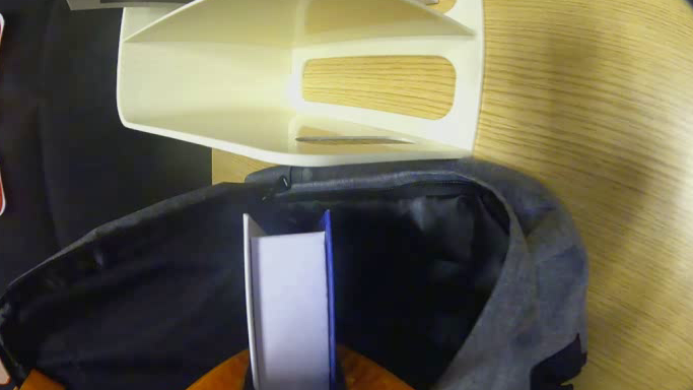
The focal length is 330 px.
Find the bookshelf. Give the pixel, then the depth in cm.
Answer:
(299, 65), 30.2 cm

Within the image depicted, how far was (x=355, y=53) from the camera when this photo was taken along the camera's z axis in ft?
0.820

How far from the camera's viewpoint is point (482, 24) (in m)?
0.167

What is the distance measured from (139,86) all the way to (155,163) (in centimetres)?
33.1

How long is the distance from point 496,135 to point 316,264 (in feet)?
0.481

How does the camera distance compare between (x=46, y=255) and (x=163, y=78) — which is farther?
(x=46, y=255)

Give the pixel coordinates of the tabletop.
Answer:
(655,151)

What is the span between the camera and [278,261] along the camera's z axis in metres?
0.113

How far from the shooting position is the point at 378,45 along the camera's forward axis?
0.230 metres

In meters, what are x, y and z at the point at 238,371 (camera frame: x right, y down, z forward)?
(-0.039, 0.077, 0.104)

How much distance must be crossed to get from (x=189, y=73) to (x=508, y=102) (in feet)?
0.819

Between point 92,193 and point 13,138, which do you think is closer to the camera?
point 13,138

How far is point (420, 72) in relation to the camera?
0.700ft

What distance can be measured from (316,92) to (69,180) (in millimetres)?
431

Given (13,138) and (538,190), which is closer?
(538,190)

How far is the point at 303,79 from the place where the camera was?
0.304 meters

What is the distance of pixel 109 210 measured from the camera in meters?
0.454

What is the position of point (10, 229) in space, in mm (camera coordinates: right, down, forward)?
(-535, 49, 311)

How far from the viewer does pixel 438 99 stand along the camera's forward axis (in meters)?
0.210
